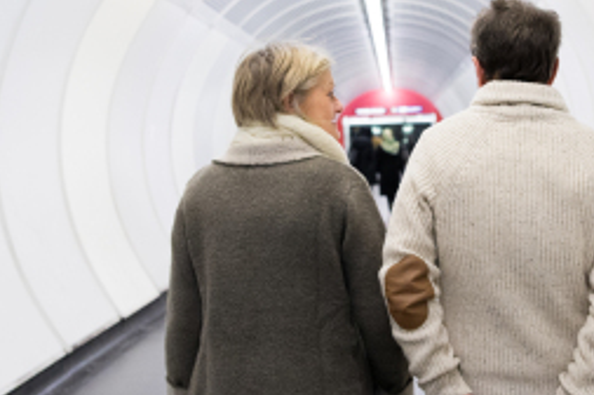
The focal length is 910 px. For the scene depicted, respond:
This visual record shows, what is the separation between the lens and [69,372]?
7863 millimetres

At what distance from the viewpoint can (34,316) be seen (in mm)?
7469

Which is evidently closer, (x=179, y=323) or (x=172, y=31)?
(x=179, y=323)

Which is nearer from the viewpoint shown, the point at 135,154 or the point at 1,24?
the point at 1,24

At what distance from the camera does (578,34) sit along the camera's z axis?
33.8 feet

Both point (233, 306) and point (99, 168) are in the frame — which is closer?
point (233, 306)

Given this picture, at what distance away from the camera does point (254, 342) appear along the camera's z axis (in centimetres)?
247

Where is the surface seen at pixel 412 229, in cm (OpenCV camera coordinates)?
(30, 8, 238)

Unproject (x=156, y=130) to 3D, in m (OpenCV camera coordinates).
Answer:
(-1.85, -0.90, 12.42)

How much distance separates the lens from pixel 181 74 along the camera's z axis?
1279cm

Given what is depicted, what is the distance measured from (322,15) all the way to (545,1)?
656cm

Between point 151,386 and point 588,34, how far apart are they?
19.7 ft

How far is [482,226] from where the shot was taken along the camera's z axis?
2382mm

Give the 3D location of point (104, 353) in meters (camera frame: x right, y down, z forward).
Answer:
(-1.72, 1.41, 8.66)

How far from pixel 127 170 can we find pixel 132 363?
3.38 meters

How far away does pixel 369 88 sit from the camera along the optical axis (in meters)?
35.2

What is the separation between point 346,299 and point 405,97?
3477 cm

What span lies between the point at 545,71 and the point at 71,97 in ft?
23.6

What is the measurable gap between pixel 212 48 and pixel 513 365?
11566mm

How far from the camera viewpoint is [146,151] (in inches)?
475

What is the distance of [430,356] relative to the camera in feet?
7.80

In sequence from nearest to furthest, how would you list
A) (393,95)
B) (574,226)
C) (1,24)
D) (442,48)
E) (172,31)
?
(574,226) < (1,24) < (172,31) < (442,48) < (393,95)

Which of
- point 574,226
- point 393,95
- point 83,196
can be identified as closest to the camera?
point 574,226
